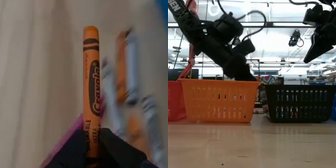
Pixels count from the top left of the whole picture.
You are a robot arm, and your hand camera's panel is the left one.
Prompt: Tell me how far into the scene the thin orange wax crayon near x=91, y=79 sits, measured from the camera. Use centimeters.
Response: 10.4 cm, roughly.

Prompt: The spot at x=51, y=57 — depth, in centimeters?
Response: Roughly 23.2 cm from the viewpoint.

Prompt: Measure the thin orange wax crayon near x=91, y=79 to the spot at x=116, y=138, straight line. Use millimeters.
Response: roughly 30 mm

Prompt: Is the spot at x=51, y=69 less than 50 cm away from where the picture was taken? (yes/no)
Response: yes

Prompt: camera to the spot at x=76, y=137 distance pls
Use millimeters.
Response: Close to 92 mm.

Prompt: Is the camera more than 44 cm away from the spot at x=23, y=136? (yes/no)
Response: no

